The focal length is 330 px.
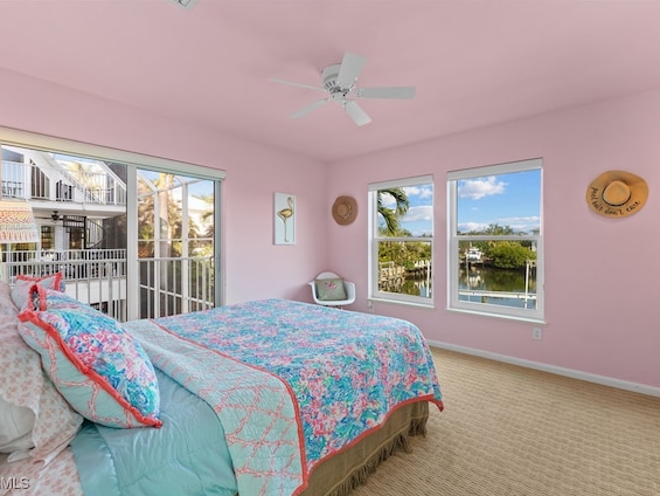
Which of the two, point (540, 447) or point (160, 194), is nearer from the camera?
point (540, 447)

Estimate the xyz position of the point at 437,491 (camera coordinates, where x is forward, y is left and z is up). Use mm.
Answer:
(1718, -557, -1266)

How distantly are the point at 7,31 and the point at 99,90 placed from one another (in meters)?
0.77

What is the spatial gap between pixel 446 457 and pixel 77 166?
12.5ft

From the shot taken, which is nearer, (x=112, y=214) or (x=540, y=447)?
(x=540, y=447)

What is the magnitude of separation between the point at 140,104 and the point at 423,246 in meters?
3.52

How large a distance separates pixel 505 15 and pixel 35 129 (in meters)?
3.38

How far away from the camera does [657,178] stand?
283cm

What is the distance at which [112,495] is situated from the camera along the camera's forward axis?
90 centimetres

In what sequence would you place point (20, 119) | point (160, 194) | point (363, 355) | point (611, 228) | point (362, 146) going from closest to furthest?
point (363, 355) < point (20, 119) < point (611, 228) < point (160, 194) < point (362, 146)

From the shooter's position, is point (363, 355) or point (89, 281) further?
point (89, 281)

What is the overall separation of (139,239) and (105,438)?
269 cm

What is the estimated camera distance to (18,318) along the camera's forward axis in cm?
109

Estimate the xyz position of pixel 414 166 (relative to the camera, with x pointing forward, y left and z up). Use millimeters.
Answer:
(4254, -1080, 1047)

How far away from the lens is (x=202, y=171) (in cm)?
360

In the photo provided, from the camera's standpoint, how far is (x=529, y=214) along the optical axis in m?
3.58

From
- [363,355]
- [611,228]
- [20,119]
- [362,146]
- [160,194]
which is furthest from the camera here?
[362,146]

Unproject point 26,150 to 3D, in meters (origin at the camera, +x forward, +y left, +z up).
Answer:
(2.61, 2.47, 0.79)

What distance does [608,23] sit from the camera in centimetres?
197

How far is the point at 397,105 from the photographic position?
3.08 m

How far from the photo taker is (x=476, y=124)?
3574mm

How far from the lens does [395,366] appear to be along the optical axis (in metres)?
2.00

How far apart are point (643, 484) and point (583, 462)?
25 centimetres
